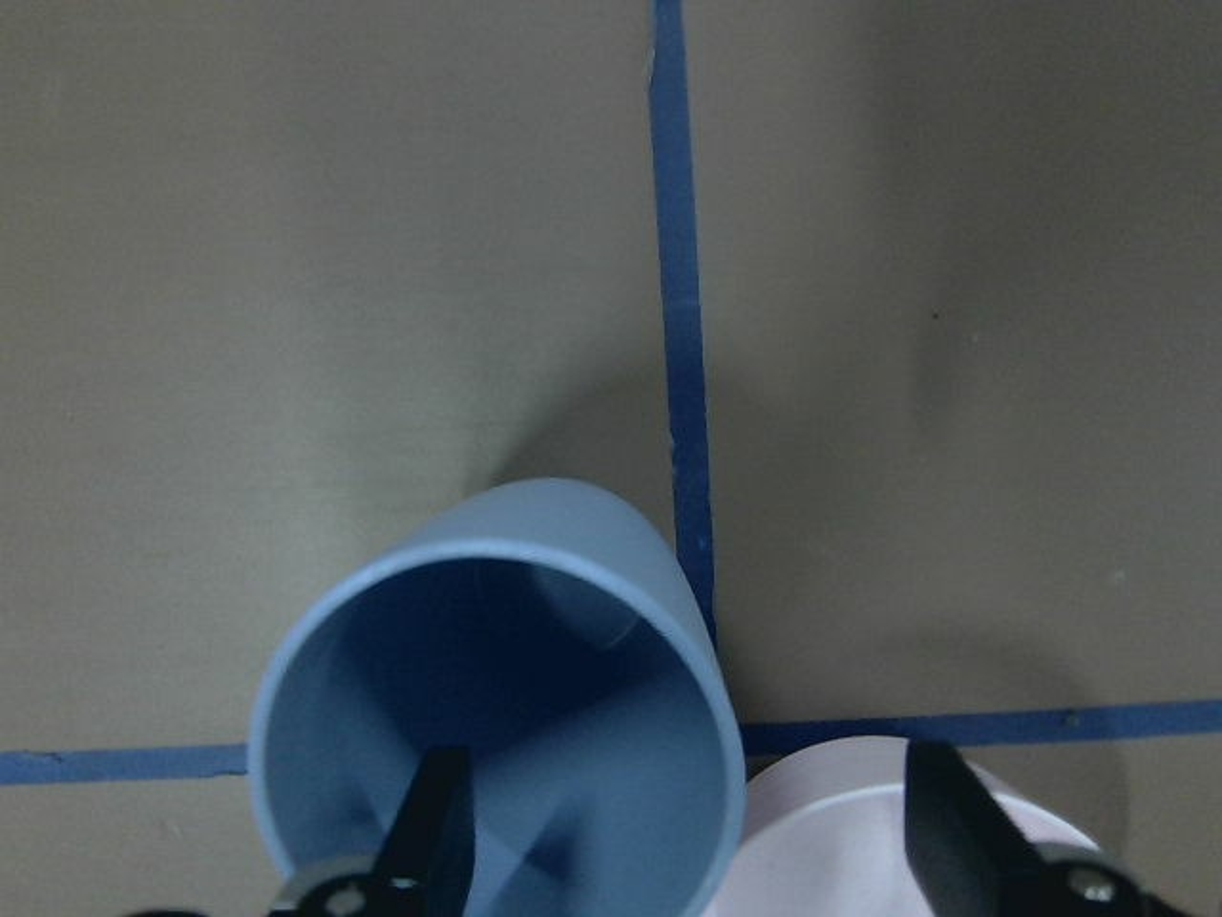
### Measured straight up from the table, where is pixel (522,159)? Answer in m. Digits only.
0.000

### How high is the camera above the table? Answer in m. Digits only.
0.249

